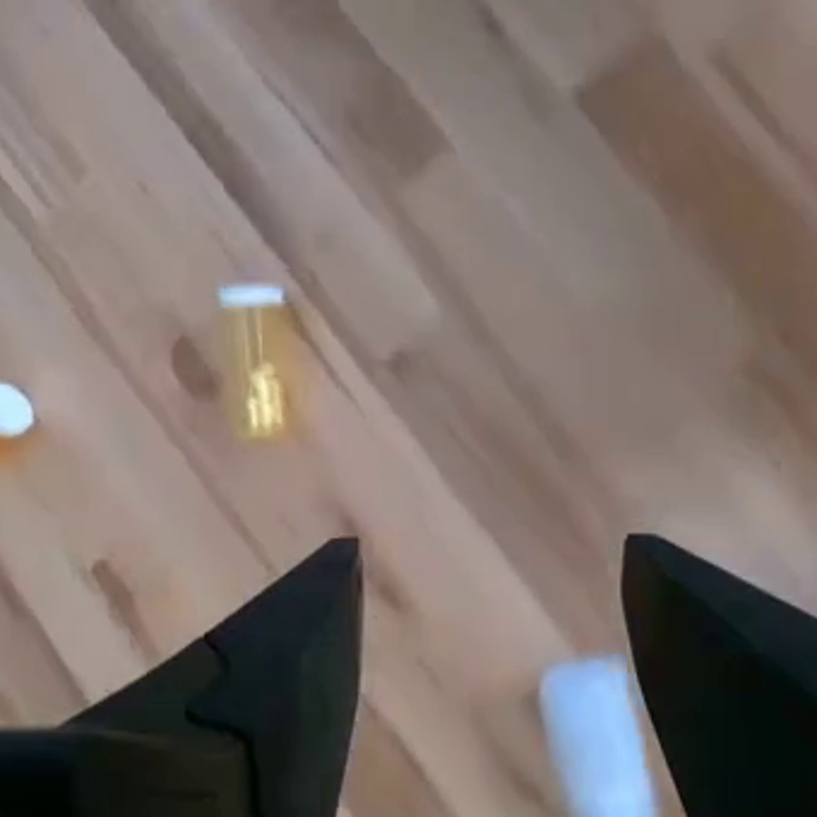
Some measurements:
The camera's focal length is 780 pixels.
**Which vertical rule-of-thirds line is the yellowish bottle near x=258, y=315 nearer to: right or left?**
Left.

**One statement says the yellowish bottle near x=258, y=315 is right of the image centre; another says it is left. Which should be accepted, the first or the second?**
The second.

